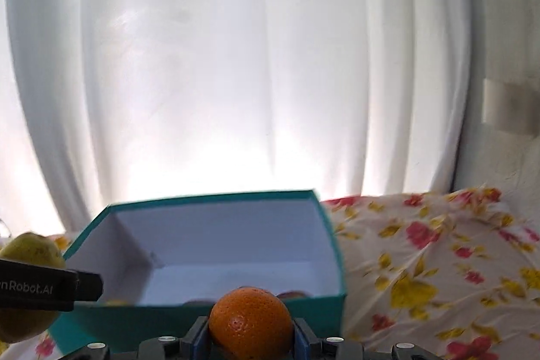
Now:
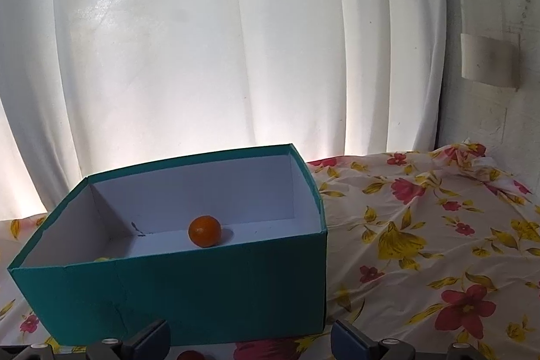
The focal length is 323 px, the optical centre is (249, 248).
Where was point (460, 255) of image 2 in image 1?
[468, 305]
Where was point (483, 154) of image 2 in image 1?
[498, 199]
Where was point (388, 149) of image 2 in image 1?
[405, 188]
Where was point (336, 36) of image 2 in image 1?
[362, 75]
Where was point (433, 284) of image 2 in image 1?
[440, 334]
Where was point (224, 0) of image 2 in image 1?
[253, 33]
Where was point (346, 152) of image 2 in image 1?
[365, 191]
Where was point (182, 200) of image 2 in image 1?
[202, 235]
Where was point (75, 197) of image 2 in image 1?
[97, 226]
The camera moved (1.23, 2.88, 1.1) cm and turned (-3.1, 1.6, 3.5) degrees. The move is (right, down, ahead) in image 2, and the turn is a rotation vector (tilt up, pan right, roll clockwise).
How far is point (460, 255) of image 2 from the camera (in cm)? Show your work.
In image 1: (468, 305)
Lens distortion: too large to triangulate
Estimated depth ≈ 33.9 cm
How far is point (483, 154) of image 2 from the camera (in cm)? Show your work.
In image 1: (498, 199)
Lens distortion: too large to triangulate
Estimated depth ≈ 46.2 cm
